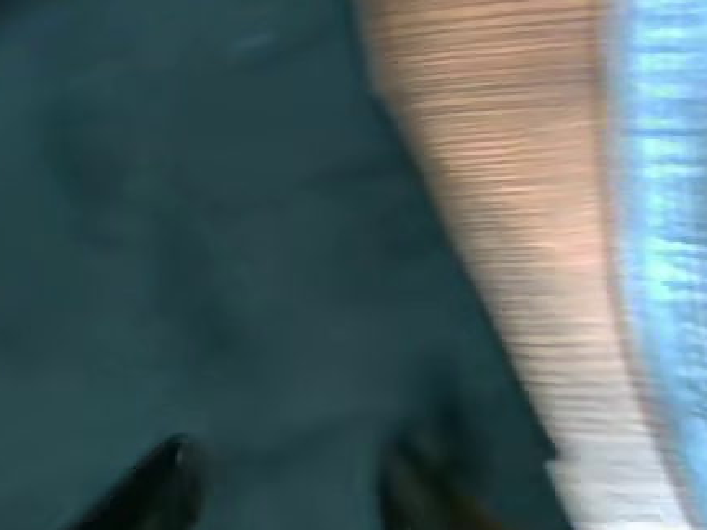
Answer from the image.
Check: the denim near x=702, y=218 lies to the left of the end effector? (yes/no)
no
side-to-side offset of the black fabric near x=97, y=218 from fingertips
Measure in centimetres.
left: 6.4
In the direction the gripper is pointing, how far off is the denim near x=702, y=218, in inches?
2.7
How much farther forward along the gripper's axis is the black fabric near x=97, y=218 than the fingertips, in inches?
3.7
